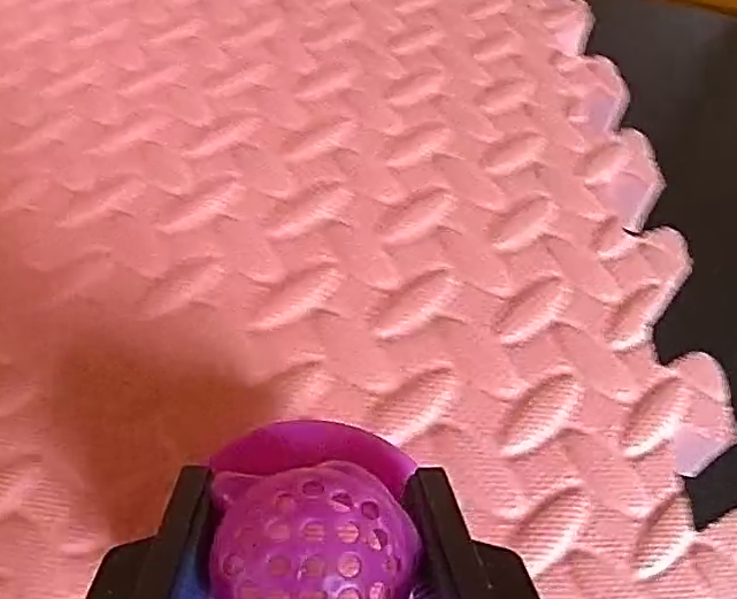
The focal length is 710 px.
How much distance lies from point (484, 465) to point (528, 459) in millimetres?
11

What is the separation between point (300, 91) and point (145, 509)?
0.152 metres

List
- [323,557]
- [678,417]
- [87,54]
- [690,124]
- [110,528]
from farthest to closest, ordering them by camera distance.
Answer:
[690,124], [87,54], [678,417], [110,528], [323,557]

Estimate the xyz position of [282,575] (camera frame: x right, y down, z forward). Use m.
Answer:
(-0.012, 0.040, 0.098)

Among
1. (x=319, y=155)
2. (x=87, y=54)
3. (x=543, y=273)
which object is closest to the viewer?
(x=543, y=273)

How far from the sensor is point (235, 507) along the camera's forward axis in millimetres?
108

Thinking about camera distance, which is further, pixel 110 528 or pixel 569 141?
pixel 569 141

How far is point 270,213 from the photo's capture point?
0.203m

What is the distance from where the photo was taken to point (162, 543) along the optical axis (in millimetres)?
95

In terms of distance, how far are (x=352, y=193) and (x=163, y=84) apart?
0.086m

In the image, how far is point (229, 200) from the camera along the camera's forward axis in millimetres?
205

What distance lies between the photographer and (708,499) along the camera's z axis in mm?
177

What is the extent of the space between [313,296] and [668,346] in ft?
0.340

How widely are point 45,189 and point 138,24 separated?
0.311 feet

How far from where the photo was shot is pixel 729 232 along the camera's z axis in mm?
242

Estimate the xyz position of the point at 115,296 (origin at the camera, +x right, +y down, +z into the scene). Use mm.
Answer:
(-68, -1, 182)

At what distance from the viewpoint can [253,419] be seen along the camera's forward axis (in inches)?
6.45

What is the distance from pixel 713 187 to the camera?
0.840ft

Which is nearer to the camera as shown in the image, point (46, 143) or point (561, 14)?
point (46, 143)

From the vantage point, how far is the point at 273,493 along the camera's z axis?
0.107 meters

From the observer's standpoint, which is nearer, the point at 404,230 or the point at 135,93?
the point at 404,230

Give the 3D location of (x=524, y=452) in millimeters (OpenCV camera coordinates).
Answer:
(38, 36, 164)

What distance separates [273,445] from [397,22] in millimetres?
198
